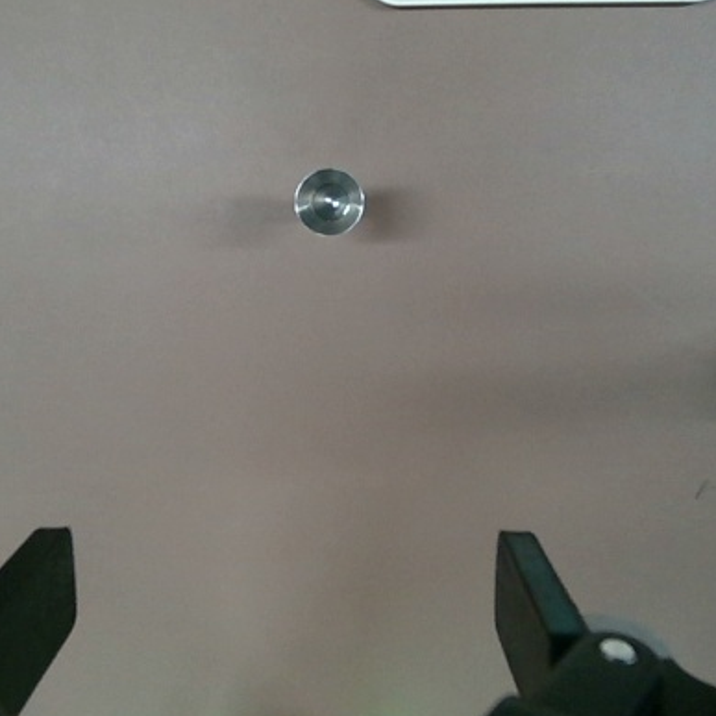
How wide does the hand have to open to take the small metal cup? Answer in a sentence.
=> For the small metal cup, the width is 2.3 in.
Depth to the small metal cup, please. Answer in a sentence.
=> Judging by eye, the small metal cup is 23.8 in from the camera.
